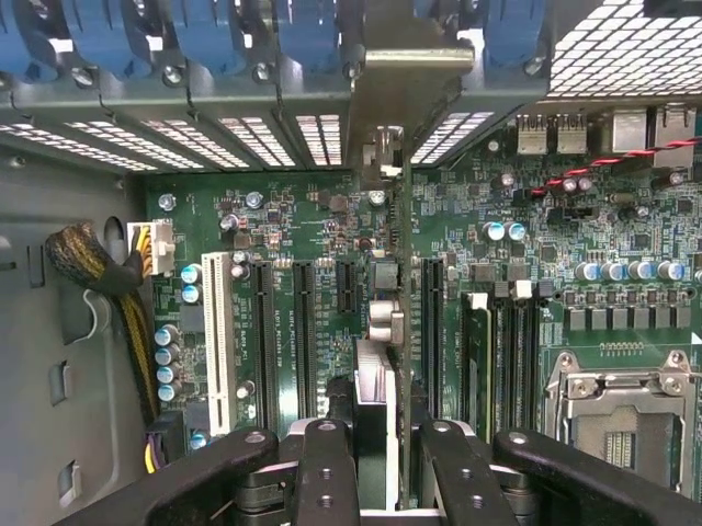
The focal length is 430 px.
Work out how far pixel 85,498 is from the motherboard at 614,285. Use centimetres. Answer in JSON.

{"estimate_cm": 24.9}

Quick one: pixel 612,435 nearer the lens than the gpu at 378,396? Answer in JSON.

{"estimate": false}

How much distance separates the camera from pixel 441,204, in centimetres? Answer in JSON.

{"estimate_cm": 20.6}

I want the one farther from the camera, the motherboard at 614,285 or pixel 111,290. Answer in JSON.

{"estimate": "motherboard at 614,285"}

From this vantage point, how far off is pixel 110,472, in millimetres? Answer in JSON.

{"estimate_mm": 182}

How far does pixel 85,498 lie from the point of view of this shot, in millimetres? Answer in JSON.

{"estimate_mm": 165}

